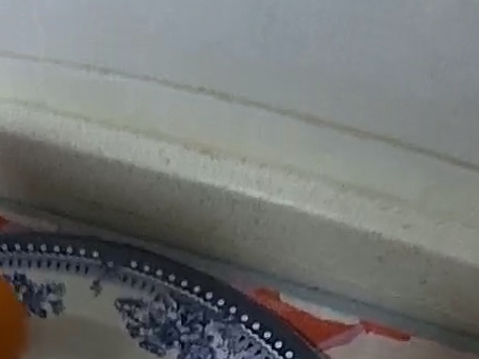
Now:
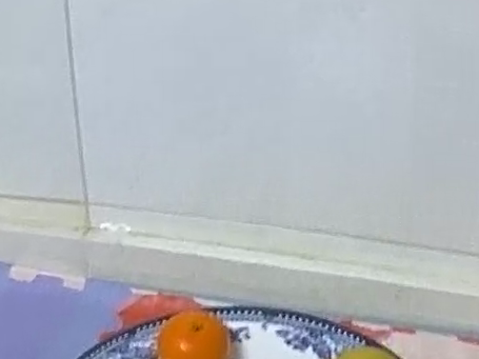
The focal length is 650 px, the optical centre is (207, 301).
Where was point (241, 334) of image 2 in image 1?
[48, 299]
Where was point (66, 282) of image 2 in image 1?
out of view
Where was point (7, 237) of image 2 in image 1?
out of view
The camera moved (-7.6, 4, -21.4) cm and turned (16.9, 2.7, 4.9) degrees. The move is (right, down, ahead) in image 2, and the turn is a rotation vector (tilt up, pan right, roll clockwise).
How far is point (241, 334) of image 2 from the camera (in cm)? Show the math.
In image 1: (48, 299)
Lens distortion: small
Corrected for the turn = (48, 299) rotated by (-16.9, -2.7, -4.9) degrees = (15, 514)
Parallax in x = 15 − 241 = -226 px
Pixels from centre = 15 − 207 = -192 px
Depth = (focal length × move right − pixels from centre × move ahead) / parallax = (650 × (-7.6) − (-192) × (-21.4)) / (-226) = (-4940 − 4108.8) / (-226) = -9048.8 / (-226) = 40.0 cm
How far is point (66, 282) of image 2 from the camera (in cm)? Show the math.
In image 1: out of view, so can't triangulate
Depth ≈ 45.1 cm
